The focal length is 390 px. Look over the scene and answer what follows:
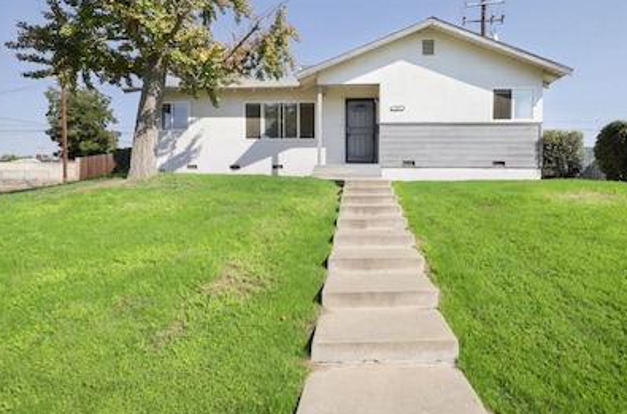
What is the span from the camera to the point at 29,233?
6.28m

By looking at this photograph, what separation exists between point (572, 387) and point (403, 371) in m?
1.20

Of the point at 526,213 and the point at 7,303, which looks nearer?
the point at 7,303

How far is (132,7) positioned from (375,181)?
6914mm

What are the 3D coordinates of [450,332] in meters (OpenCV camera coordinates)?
(1.20, 1.09, 3.37)

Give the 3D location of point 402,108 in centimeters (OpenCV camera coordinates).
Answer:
(287, -312, 1221)

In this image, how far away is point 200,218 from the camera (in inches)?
270

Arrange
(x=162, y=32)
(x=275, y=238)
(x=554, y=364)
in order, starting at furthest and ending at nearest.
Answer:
1. (x=162, y=32)
2. (x=275, y=238)
3. (x=554, y=364)

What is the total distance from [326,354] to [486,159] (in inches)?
417

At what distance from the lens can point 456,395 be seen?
2.74 m

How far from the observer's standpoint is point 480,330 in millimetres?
3462

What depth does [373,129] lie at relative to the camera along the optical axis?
44.7 ft

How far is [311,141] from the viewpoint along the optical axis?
45.6 ft

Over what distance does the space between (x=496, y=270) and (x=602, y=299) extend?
1053 mm

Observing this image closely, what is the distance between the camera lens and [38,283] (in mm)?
4716

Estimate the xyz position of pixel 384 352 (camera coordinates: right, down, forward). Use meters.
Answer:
(0.61, 1.21, 3.27)

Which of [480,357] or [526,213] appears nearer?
[480,357]

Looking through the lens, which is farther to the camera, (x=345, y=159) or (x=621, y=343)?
(x=345, y=159)

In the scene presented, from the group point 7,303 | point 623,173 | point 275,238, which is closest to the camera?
point 7,303

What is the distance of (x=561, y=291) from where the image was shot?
3938mm

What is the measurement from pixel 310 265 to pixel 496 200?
434cm

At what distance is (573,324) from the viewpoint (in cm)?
343

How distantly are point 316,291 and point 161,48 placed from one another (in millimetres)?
8161
